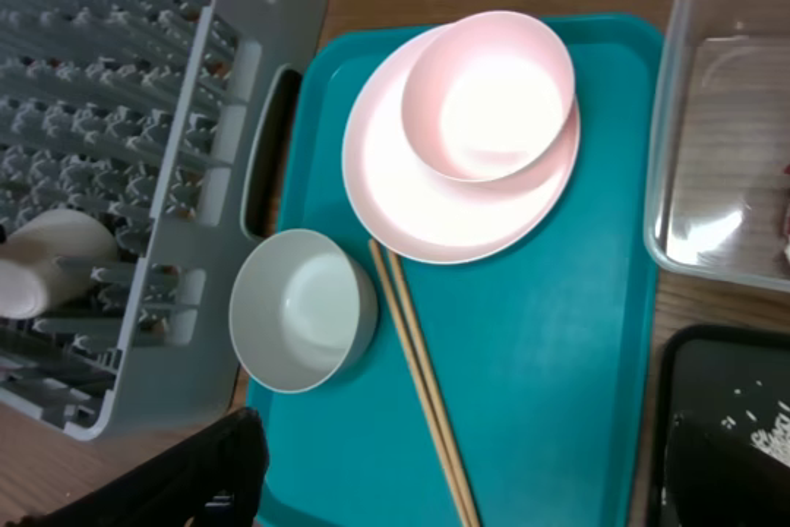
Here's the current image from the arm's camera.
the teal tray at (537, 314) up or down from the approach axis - Down
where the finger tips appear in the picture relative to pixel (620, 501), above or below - Above
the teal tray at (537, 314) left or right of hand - Right
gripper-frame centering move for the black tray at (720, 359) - Right 0.16 meters / down 0.11 meters
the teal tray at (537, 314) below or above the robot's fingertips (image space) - Above
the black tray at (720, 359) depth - 0.29 meters
